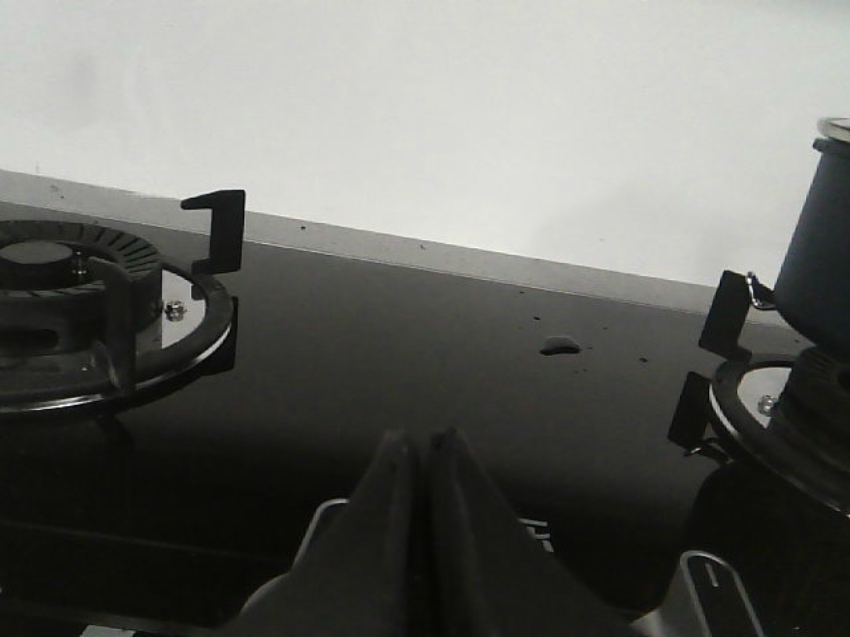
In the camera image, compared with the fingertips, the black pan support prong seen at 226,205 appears higher.
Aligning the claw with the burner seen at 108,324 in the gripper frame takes 0.124 meters left and 0.032 meters down.
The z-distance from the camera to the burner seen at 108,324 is 0.263 meters.
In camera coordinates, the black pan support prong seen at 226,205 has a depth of 0.378 meters.
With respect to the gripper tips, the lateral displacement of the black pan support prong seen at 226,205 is 0.110 meters left.
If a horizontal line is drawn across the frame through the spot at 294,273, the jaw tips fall below it.
